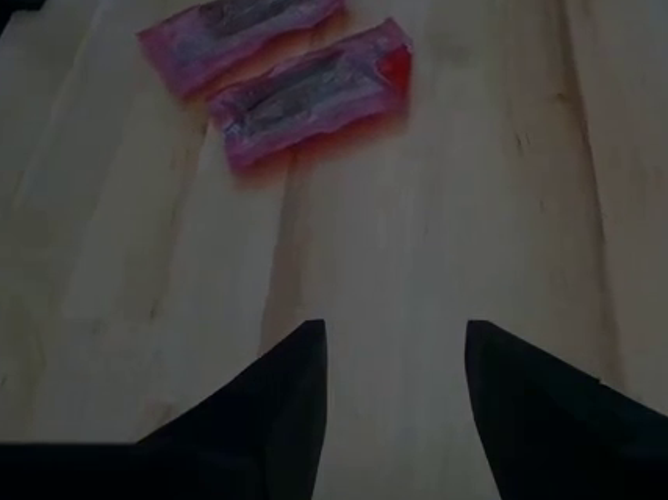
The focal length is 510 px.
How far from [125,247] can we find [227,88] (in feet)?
0.321

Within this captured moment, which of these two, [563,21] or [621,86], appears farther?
[563,21]

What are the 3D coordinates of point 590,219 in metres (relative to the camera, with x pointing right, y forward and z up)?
(0.108, 0.209, 0.013)

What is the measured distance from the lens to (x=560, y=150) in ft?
0.742

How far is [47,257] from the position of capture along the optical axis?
9.40 inches

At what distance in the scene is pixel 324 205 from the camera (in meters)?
0.230

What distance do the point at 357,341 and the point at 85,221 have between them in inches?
5.66

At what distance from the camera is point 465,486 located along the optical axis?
17.2 centimetres

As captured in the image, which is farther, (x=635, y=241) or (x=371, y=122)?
(x=371, y=122)

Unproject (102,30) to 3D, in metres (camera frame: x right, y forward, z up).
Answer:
(-0.137, 0.305, 0.130)

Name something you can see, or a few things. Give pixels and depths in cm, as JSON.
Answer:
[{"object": "packets", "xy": [313, 96], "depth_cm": 25.3}]

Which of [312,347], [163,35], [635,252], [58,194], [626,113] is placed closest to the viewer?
[312,347]

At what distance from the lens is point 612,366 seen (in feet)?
0.598

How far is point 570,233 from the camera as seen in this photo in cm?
20.8

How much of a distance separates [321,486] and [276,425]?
0.434 feet

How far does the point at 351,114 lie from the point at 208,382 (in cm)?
13.8

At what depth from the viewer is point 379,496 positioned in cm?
17.5

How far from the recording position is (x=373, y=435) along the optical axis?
18.4 cm
